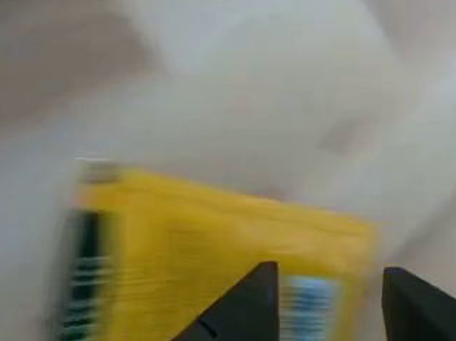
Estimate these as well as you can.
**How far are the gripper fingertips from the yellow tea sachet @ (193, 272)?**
Roughly 3.4 cm.

